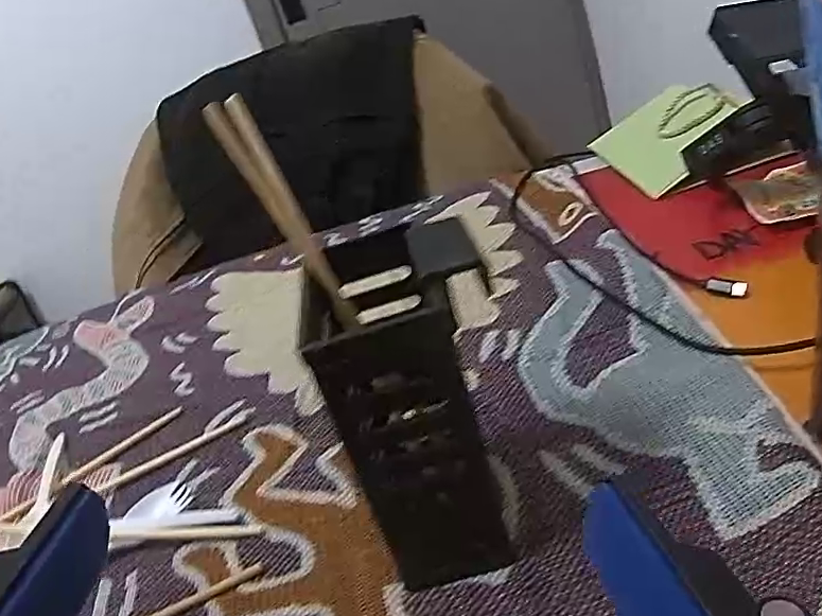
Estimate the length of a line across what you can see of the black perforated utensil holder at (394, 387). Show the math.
Physical size ≈ 14.2 cm
Edge pixels: (382, 232), (423, 588)
Size in pixels = √((423 − 382)² + (588 − 232)²) = 358 px
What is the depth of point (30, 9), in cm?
157.6
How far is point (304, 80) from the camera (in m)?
0.684
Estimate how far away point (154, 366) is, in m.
0.496
